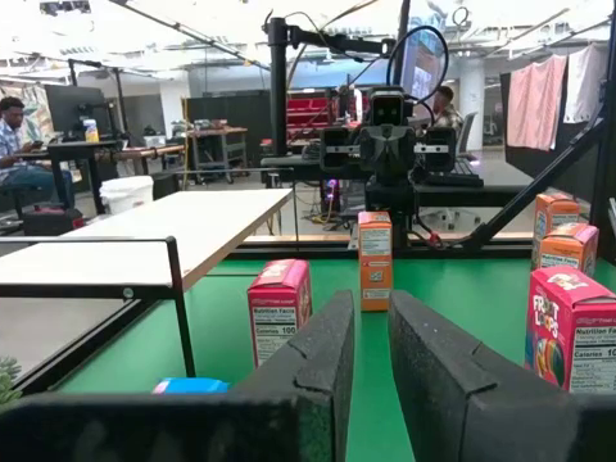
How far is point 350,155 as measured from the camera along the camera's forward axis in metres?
0.610

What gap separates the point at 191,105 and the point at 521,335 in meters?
5.156

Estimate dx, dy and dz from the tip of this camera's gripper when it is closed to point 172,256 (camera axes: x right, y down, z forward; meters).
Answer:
(-0.108, -0.003, 0.180)

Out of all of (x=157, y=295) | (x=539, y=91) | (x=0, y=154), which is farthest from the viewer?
(x=539, y=91)

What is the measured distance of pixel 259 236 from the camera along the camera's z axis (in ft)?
2.856

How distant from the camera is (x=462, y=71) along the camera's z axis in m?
4.735

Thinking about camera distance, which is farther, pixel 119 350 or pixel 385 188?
pixel 385 188

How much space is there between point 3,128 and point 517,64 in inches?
218.58

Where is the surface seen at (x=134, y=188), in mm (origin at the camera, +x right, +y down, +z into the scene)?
(-1498, -371, 3686)

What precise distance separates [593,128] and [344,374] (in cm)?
75.2

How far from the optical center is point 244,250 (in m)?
0.810

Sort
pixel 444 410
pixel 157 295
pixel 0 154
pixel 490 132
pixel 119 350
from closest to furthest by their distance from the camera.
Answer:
pixel 444 410 → pixel 157 295 → pixel 119 350 → pixel 0 154 → pixel 490 132

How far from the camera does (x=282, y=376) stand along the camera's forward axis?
63mm

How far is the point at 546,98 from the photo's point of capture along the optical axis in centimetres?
460.9

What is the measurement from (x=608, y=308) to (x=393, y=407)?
0.636 ft

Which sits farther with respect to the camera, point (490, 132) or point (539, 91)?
point (490, 132)

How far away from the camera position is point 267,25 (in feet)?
3.916

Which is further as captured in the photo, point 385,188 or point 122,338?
point 385,188

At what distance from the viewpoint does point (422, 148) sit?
1.899 feet

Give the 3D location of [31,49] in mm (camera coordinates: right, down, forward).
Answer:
(-3193, -2102, 4990)

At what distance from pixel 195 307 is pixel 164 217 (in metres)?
0.155

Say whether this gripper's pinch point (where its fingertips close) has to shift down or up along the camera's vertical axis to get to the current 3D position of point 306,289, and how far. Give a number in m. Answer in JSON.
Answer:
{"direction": "down", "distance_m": 0.032}

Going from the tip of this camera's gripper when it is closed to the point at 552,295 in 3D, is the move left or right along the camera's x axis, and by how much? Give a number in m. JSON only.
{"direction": "right", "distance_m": 0.166}

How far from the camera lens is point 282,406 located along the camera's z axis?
0.115 feet

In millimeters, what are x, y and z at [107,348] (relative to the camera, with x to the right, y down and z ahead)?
(-238, 140, 505)

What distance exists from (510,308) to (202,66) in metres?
5.283

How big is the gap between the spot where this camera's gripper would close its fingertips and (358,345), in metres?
0.379
